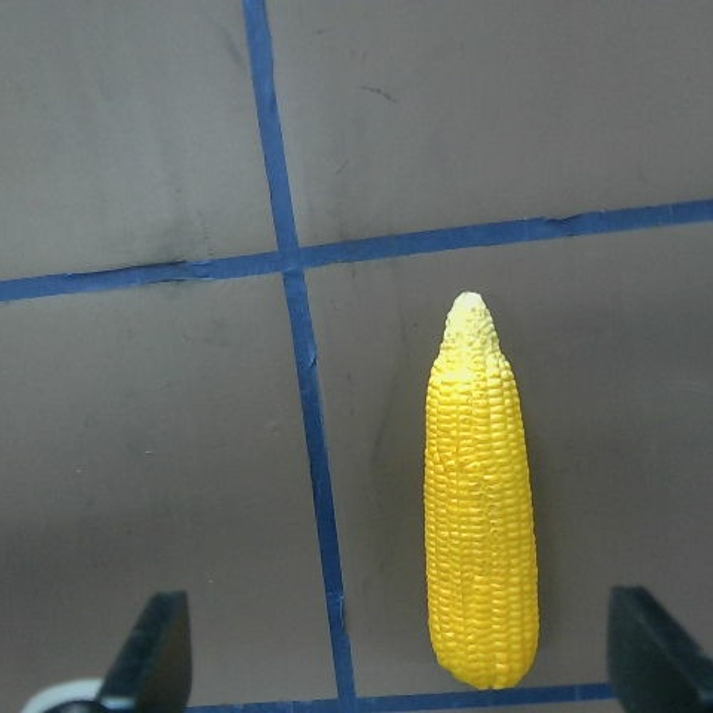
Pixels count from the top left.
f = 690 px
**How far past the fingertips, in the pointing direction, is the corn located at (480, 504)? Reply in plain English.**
Moving straight along its axis, the tool tip reaches the level of the corn located at (480, 504) after 0.137 metres.

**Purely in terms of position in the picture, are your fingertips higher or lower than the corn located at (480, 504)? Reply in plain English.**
In the picture, the fingertips appear lower than the corn located at (480, 504).

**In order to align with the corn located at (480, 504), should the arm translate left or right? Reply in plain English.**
Relative to the gripper, the corn located at (480, 504) is on the right.

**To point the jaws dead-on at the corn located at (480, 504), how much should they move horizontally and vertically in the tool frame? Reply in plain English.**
To center the corn located at (480, 504) on the tool axis, the gripper moves 0.049 metres right and 0.020 metres down.

